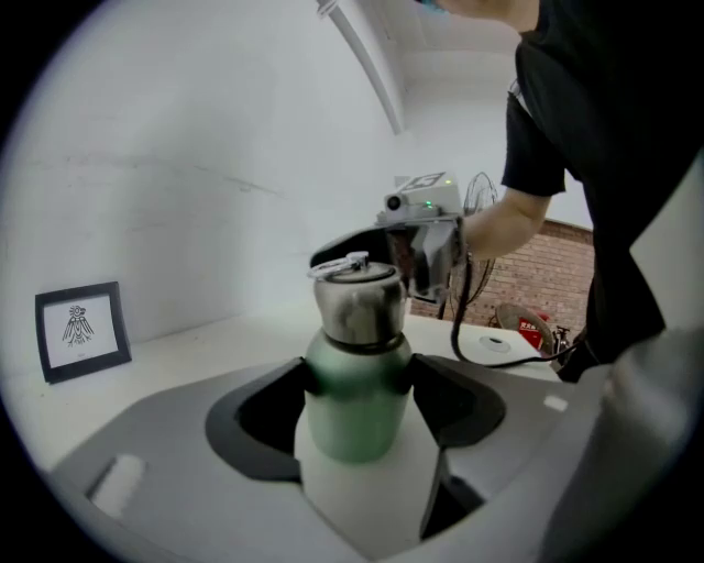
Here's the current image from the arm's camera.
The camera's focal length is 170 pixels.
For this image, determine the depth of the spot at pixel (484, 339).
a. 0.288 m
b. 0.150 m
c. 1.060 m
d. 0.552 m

a

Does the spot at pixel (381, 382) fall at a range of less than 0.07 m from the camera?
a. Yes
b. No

b

